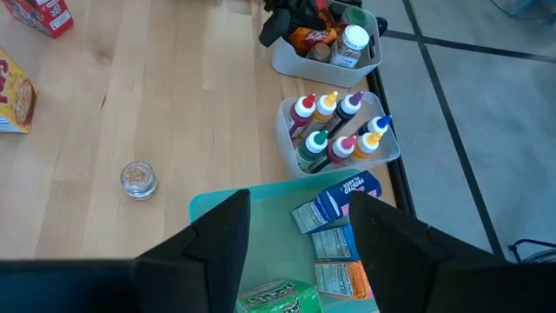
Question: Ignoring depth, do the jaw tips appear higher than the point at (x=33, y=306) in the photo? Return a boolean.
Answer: true

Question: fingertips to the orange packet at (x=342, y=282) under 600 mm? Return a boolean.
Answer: true

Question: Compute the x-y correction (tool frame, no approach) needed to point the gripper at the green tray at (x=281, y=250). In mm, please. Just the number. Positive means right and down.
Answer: [-5, 221]

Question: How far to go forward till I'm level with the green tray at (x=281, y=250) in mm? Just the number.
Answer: 242

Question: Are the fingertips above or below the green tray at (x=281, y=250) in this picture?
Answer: above

